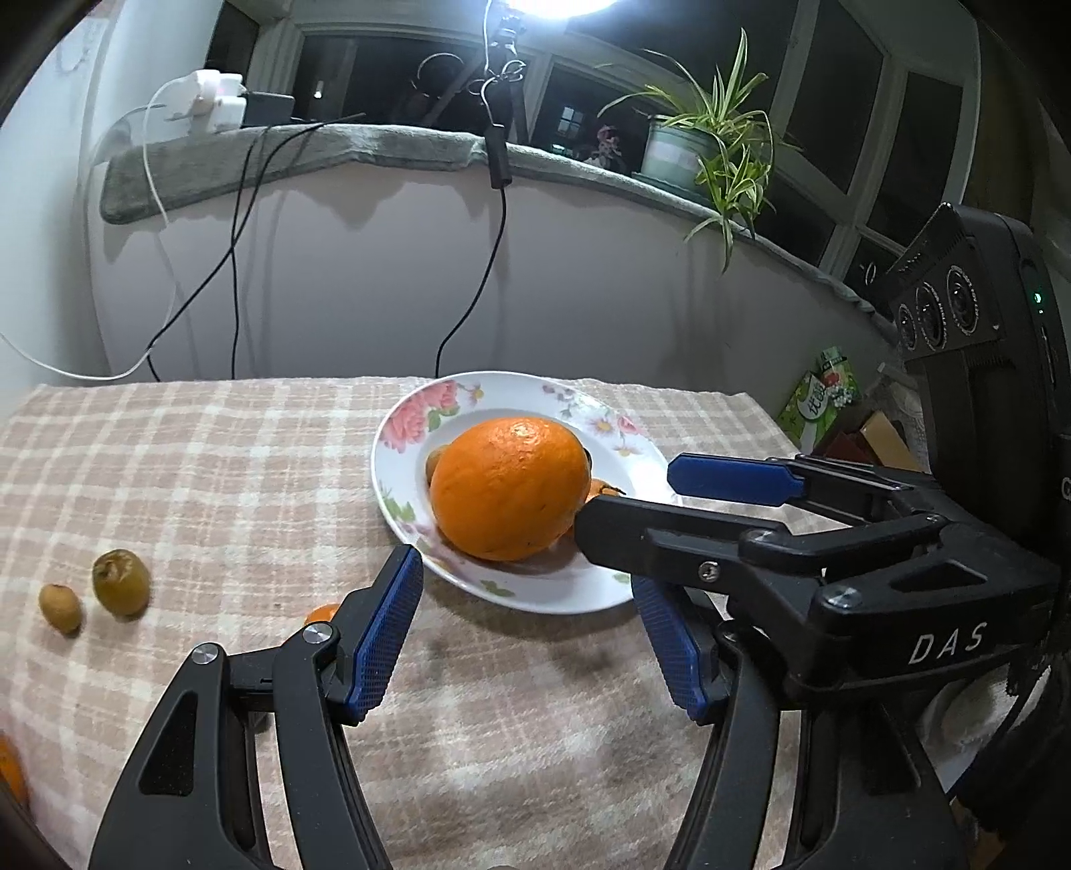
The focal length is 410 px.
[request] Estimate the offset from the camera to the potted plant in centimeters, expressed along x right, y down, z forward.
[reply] 22.4, -40.3, 41.4
